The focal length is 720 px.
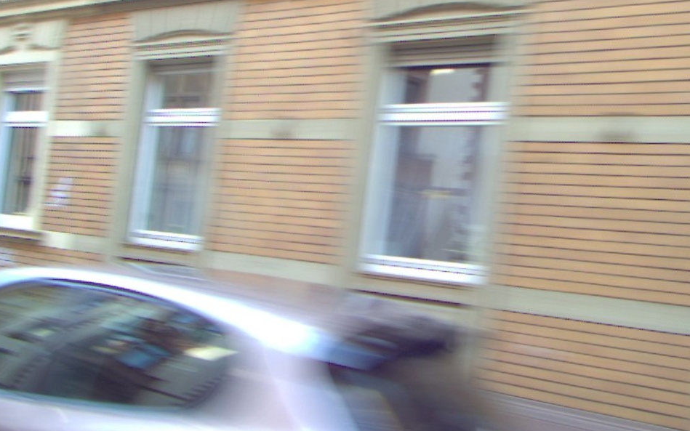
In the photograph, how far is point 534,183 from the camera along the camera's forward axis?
5.50m

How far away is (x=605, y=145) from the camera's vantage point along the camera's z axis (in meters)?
5.28

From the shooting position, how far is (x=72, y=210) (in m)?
8.47

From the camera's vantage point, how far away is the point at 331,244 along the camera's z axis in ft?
21.1

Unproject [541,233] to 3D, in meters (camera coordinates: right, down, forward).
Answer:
(1.50, 0.14, 5.41)

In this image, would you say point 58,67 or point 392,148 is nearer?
point 392,148

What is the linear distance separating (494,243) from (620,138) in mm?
1174

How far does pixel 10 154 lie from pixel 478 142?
21.6 feet

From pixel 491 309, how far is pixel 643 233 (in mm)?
1232

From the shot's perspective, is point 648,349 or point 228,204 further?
point 228,204

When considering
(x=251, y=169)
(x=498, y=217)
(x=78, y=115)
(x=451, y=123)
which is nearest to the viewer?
(x=498, y=217)

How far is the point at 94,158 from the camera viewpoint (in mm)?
8370

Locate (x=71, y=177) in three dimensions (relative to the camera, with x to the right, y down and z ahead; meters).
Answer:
(-3.15, -0.41, 8.52)

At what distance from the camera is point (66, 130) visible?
8.70 metres

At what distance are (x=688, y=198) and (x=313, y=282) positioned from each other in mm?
3167

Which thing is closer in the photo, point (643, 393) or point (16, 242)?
point (643, 393)

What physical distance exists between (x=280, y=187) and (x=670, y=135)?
3.44 meters

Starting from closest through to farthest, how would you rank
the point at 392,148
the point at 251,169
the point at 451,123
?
the point at 451,123 < the point at 392,148 < the point at 251,169

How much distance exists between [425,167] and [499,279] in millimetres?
1555

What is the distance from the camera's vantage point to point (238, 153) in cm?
719

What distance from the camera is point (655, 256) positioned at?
4957 mm

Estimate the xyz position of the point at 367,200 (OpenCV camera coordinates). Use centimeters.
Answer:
(20, -12, 640)

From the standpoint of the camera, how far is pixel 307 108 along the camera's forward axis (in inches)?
268
